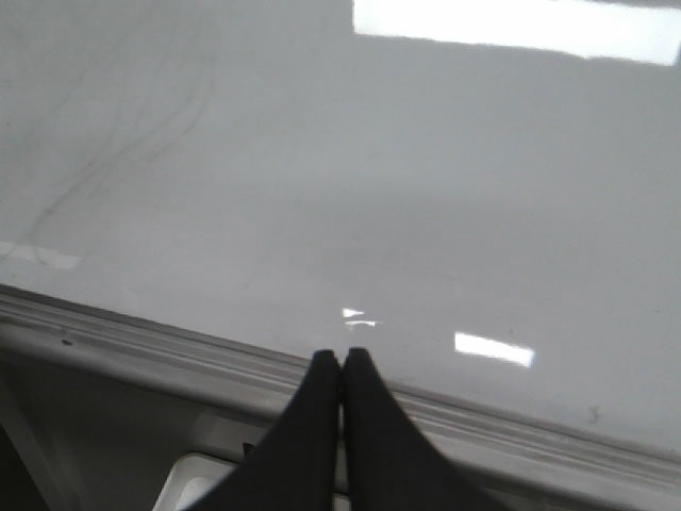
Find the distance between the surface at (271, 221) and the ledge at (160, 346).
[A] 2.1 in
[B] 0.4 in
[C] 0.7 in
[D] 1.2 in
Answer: [A]
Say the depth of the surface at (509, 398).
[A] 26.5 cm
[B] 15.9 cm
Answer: [B]
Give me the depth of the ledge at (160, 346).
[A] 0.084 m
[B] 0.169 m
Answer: [B]
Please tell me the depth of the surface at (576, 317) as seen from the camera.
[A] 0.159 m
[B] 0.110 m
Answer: [A]
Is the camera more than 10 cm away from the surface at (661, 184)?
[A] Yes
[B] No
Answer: [A]
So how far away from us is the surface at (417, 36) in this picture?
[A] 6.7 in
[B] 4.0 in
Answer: [A]
